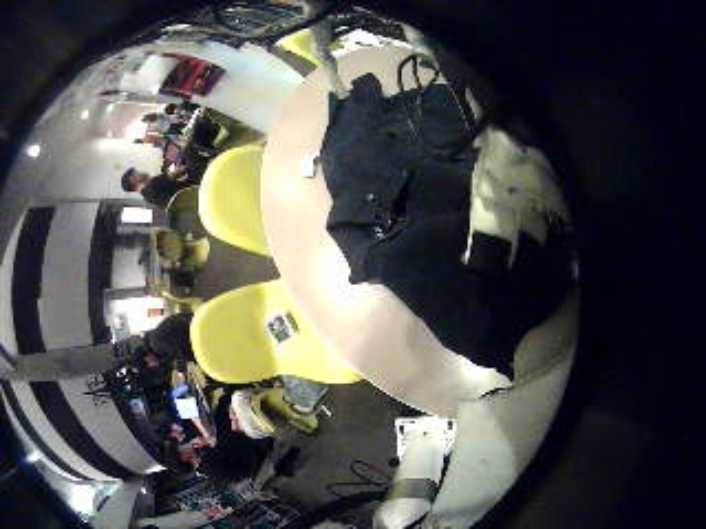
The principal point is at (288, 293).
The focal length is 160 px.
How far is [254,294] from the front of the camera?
81.3 cm

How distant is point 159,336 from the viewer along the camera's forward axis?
1.158 metres

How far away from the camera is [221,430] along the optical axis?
1.111 m

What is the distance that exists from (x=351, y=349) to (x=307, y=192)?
302mm

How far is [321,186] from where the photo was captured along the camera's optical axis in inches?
10.66

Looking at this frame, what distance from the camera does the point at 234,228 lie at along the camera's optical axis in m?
0.489

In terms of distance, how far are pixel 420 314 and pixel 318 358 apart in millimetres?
570

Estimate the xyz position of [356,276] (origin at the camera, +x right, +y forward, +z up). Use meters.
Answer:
(0.101, 0.229, 0.025)

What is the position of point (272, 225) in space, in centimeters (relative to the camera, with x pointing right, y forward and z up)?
(-3.3, 36.0, 15.5)

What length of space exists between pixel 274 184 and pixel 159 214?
5.908 m

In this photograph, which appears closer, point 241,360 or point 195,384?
point 241,360

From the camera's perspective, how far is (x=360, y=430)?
100.0 centimetres

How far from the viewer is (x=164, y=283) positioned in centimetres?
277.3

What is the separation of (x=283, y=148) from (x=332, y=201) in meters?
0.221

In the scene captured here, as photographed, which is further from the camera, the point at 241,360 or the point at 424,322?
the point at 241,360

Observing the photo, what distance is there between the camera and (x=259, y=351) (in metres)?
0.820

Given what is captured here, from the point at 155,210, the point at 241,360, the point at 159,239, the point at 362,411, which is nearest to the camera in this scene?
the point at 241,360

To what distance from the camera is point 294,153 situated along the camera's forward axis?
0.986 ft

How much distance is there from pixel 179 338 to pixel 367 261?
1.527 meters

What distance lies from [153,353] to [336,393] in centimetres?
157.6

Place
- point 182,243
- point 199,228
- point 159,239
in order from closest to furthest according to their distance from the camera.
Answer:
point 159,239 → point 182,243 → point 199,228

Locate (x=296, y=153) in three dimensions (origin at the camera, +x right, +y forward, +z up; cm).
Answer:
(2.2, 29.6, 31.3)

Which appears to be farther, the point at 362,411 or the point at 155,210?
the point at 155,210
